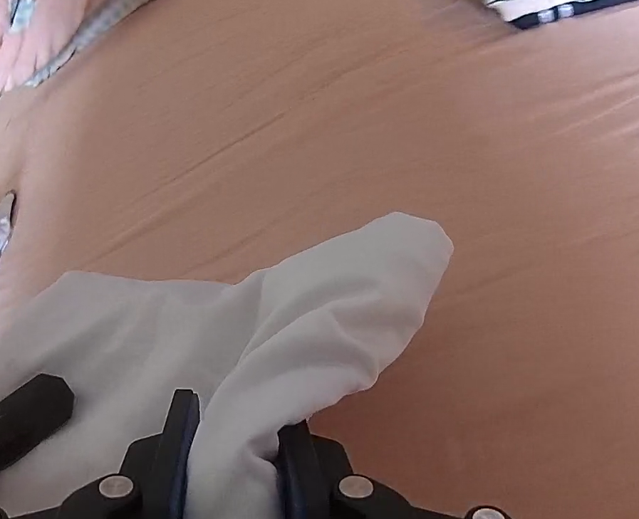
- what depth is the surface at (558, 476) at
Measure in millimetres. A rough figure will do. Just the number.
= 142
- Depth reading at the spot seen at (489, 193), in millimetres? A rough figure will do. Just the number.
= 215
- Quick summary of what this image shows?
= A black gripper is pinching white cloth over an orange-tan fabric-like surface, with bits of other items at the edges.
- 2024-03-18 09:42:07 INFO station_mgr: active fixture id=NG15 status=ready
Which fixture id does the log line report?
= The log line reports fixture id NG15.
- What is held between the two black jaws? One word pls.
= Cloth
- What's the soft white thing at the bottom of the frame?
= It's a piece of white fabric with folds in it.
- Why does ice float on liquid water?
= Ice floats because it is less dense than liquid water.
